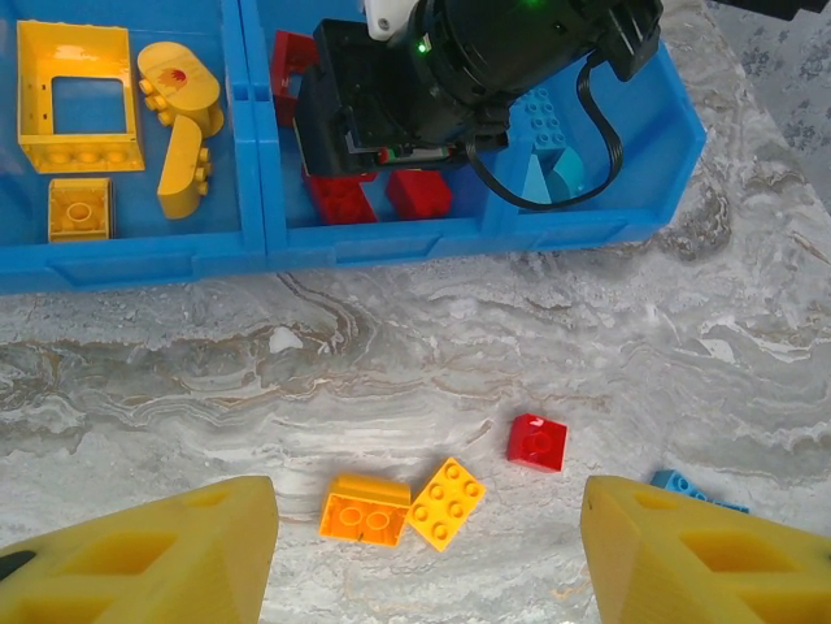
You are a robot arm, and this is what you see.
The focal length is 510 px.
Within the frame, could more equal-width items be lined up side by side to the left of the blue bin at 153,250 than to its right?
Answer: No.
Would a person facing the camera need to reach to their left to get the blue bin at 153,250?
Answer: No.
